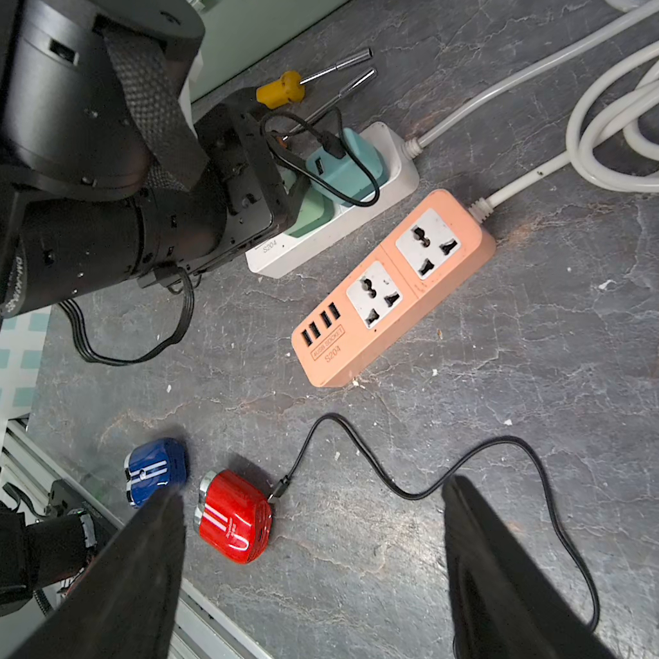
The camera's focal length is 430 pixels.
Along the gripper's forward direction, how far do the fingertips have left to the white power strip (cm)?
27.0 centimetres
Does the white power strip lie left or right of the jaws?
Left
